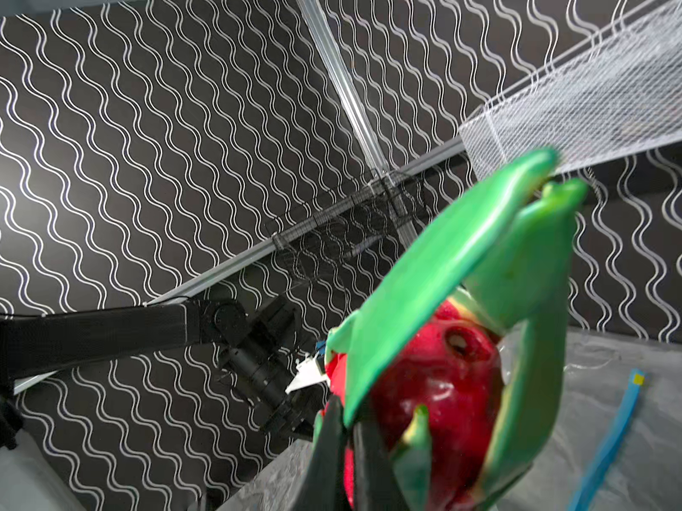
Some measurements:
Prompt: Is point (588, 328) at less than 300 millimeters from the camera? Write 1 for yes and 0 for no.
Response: 0

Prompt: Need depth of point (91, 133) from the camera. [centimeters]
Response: Approximately 58.0 centimeters.

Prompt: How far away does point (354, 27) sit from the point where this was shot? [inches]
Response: About 27.6 inches from the camera.

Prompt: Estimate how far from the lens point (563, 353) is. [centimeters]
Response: About 7.8 centimeters.

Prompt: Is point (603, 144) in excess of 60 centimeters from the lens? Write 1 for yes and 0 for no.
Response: 0

